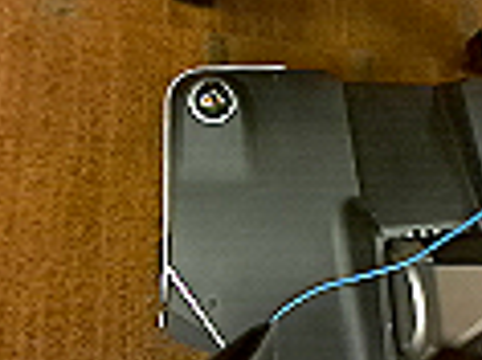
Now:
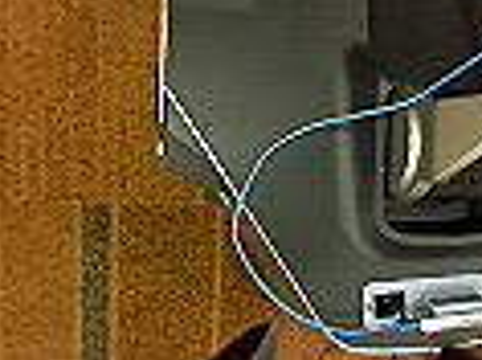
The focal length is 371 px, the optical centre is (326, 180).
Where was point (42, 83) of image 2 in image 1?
[47, 249]
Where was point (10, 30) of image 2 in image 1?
[20, 203]
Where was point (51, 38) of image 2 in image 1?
[58, 205]
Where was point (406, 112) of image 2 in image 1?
[407, 271]
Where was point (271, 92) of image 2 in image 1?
[270, 258]
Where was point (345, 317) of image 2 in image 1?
out of view
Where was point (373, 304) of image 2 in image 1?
out of view
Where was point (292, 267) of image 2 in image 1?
out of view
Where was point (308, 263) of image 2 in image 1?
out of view
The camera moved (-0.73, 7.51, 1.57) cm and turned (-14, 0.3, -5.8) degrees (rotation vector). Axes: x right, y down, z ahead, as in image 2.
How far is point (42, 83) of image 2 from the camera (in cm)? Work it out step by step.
In image 1: (47, 249)
Lens distortion: small
Without the rotation = (47, 249) rotated by (14, -0.3, 5.8) degrees = (45, 129)
Shift in y = 129 - 83 = 46 px
Pixels from centre = 129 - 180 = -51 px
Depth = (focal length × move down - pixels from centre × move ahead) / shift = (371 × 7.51 - (-51) × 1.57) / 46 = (2786.21 - (-80.07)) / 46 = 2866.28 / 46 = 62.3 cm
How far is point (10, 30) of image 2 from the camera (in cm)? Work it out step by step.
In image 1: (20, 203)
Lens distortion: small
Without the rotation = (20, 203) rotated by (14, -0.3, 5.8) degrees = (13, 79)
Shift in y = 79 - 30 = 49 px
Pixels from centre = 79 - 180 = -101 px
Depth = (focal length × move down - pixels from centre × move ahead) / shift = (371 × 7.51 - (-101) × 1.57) / 49 = (2786.21 - (-158.57)) / 49 = 2944.78 / 49 = 60.1 cm
